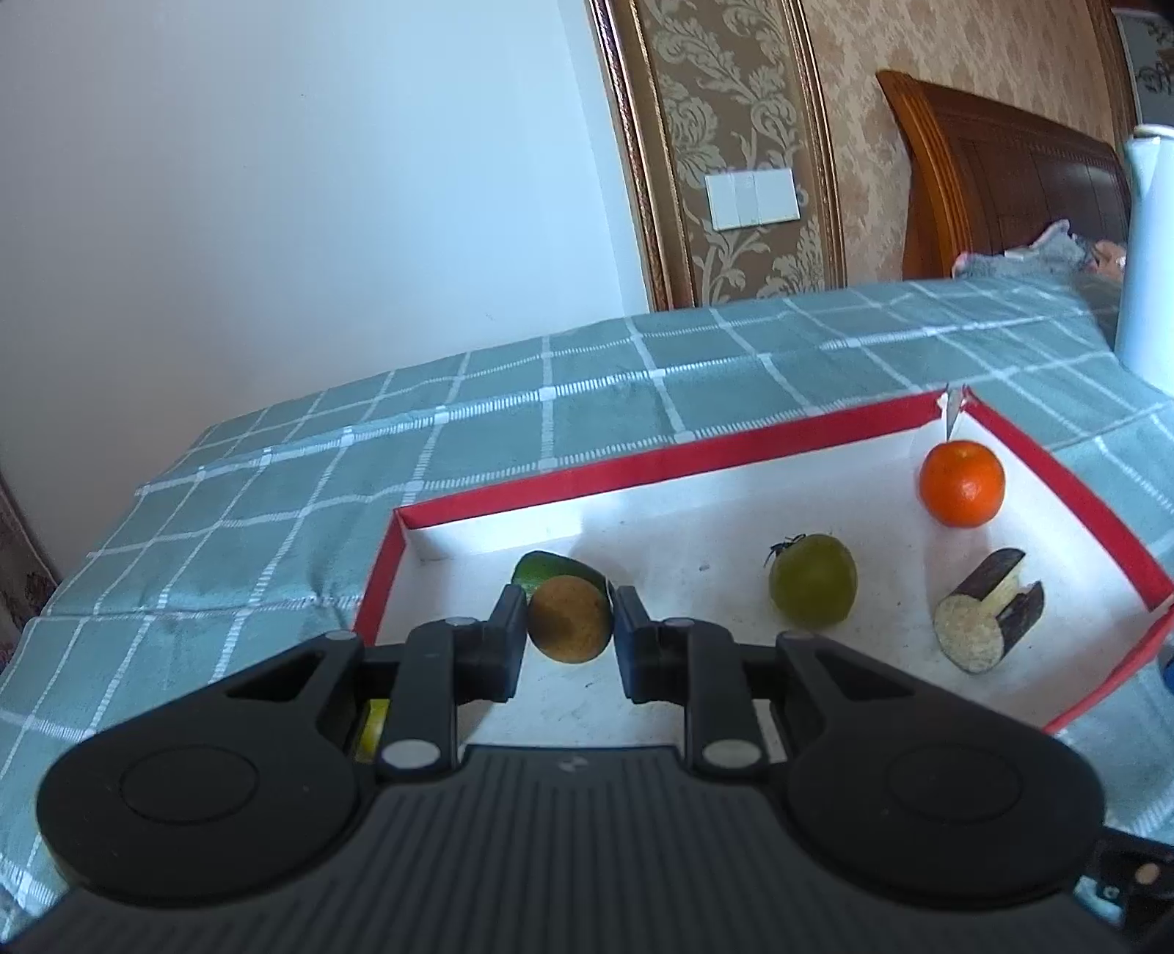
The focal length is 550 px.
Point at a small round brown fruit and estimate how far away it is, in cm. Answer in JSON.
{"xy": [569, 621], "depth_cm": 13.9}
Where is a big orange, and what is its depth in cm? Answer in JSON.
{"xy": [963, 481], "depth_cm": 20.0}
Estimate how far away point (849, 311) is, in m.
0.50
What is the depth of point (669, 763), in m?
0.06
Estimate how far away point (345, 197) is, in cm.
67.5
